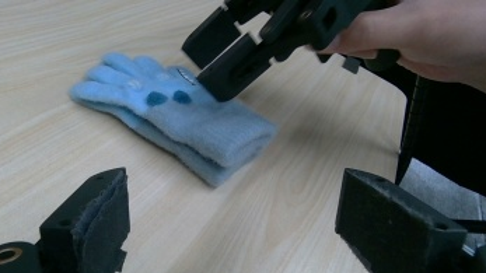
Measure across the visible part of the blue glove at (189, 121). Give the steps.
True size ≈ 12.9 cm
Edges: (100, 66), (250, 159)
Size in the image = √((250 − 100)² + (159 − 66)²) = 176 px
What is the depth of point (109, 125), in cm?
20.0
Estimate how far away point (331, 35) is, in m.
0.148
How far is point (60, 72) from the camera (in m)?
0.220
